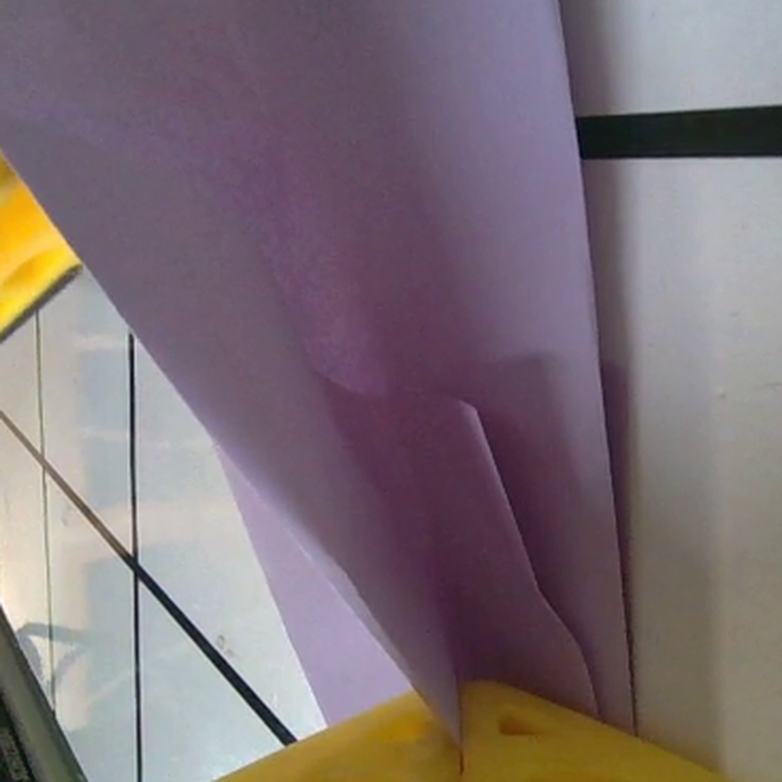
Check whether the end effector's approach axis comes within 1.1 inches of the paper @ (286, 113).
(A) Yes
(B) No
B
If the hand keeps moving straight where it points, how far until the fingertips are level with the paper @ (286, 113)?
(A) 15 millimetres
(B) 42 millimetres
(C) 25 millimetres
C
